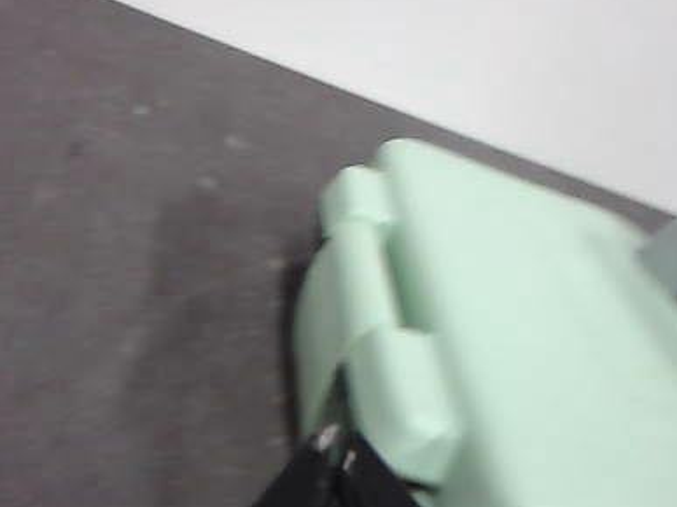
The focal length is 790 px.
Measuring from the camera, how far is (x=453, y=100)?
2.470 feet

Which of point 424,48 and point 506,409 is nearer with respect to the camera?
point 506,409

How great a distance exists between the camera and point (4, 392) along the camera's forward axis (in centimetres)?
28.5

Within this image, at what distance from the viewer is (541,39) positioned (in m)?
0.727

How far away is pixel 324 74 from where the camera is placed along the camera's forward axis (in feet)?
2.379

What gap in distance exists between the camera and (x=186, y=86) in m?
0.586

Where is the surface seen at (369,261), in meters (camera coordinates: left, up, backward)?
(-0.013, -0.003, -0.324)

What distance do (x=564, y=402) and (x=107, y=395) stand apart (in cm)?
16.9

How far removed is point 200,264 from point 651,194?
58.9 cm

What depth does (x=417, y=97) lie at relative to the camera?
0.747 m

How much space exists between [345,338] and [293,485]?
193 millimetres

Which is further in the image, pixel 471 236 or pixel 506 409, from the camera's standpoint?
pixel 471 236

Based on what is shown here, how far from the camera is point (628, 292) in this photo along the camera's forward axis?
1.199 ft

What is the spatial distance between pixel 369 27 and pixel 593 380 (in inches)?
19.35

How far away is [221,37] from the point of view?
2.286 ft

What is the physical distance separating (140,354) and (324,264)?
86 mm

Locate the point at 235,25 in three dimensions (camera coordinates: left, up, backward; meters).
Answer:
(0.089, 0.198, -0.692)

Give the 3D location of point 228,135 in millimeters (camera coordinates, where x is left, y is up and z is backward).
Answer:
(76, 81, -547)

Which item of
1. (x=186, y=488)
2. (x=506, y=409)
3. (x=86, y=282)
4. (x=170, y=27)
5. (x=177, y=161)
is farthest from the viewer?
(x=170, y=27)

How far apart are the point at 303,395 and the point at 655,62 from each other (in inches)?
22.63

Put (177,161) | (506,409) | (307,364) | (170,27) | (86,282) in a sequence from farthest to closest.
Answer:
1. (170,27)
2. (177,161)
3. (86,282)
4. (307,364)
5. (506,409)

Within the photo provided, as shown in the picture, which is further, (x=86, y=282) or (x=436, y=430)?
(x=86, y=282)

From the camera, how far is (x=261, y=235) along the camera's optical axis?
453 millimetres
